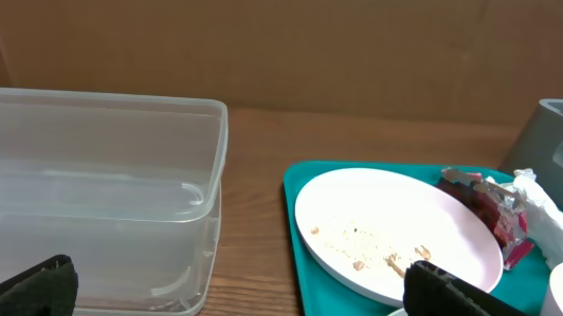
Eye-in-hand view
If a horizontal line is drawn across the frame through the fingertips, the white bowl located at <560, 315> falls below it.
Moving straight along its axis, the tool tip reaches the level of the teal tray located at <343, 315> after 114mm.
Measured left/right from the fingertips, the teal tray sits 79mm right.
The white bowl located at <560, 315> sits 256mm from the gripper's fingertips.
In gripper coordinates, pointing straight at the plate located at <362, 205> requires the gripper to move down.
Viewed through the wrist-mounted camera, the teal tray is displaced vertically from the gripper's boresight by 160mm down.
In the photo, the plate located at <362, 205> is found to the right of the gripper.
